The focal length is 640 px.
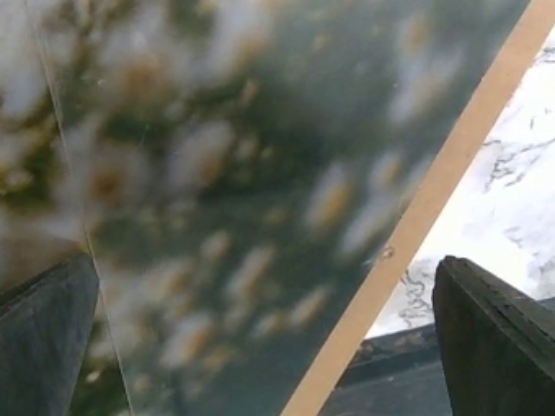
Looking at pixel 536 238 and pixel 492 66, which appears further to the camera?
pixel 536 238

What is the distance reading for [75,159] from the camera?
135 mm

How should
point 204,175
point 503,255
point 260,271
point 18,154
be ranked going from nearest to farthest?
point 18,154, point 204,175, point 260,271, point 503,255

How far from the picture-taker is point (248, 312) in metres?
0.19

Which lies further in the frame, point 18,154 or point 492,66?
point 492,66

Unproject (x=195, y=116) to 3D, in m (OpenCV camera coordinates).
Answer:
(-0.018, -0.020, 0.141)

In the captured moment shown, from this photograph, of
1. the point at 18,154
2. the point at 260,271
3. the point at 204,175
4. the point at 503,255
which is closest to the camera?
the point at 18,154

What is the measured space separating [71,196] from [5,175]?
14 mm

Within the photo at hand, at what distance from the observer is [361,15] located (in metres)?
0.14

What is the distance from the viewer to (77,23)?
0.391 feet

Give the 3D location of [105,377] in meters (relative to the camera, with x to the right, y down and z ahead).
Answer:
(-0.047, 0.047, 0.177)

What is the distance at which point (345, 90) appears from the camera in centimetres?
15.5

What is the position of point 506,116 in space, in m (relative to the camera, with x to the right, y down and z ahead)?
(0.070, -0.028, 0.193)

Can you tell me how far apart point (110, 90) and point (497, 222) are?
0.15 m

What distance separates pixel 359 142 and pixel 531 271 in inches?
4.94

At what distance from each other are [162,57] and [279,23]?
0.03 meters

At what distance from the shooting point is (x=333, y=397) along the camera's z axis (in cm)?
24.3

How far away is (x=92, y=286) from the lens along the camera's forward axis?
149 millimetres

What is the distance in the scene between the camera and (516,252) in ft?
0.79

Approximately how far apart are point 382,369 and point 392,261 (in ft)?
0.21

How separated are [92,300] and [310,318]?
2.98 inches

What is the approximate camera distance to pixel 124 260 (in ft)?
0.51
